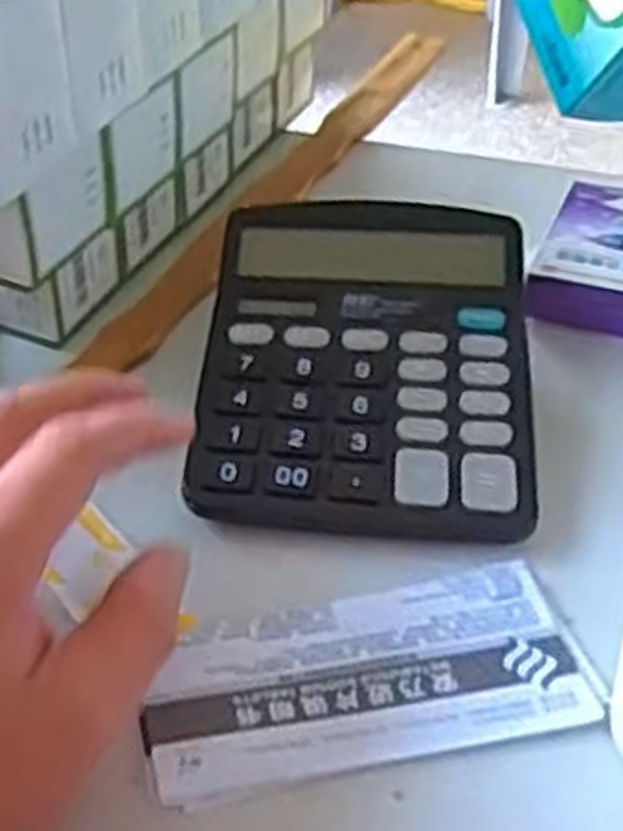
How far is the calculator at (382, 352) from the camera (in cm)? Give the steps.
Opposite edges: (193, 406), (533, 404)
Actual span ≈ 12.8 cm
Span in the image = √((533 - 193)² + (406 - 404)²) = 340 px
Focal length ≈ 1150 px
Distance from the camera = focal length × actual span / span in the image = 1150 × 12.8 / 340 = 43.3 cm
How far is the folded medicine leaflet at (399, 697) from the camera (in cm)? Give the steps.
Opposite edges: (138, 730), (578, 642)
Actual span ≈ 13.1 cm
Span in the image = √((578 - 138)² + (730 - 642)²) = 449 px
Distance from the camera = focal length × actual span / span in the image = 1150 × 13.1 / 449 = 33.6 cm
